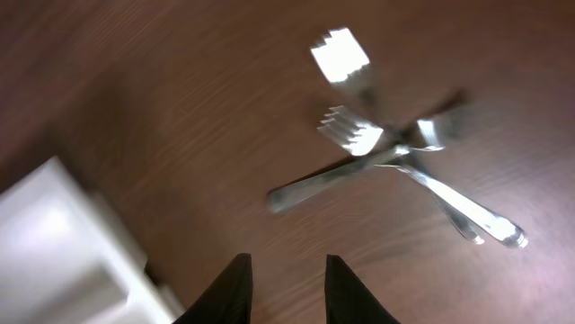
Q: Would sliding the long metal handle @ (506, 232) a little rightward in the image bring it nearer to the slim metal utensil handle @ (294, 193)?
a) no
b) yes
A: a
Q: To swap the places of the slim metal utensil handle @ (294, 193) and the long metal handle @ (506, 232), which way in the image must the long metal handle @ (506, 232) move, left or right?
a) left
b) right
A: a
